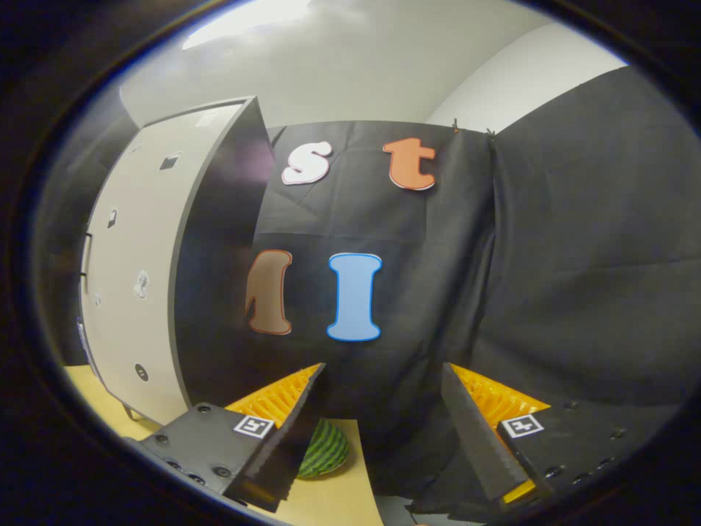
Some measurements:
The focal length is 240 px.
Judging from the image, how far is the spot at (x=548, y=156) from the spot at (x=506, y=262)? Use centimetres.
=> 43.7 centimeters
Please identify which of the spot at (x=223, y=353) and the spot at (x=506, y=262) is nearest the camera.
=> The spot at (x=223, y=353)
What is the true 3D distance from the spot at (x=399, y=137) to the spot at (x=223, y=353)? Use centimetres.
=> 99.5 centimeters
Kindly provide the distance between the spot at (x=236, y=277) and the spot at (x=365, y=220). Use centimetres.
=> 44.4 centimeters
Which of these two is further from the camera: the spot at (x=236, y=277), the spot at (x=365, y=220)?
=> The spot at (x=365, y=220)
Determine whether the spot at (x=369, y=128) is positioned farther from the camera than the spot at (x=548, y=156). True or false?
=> True
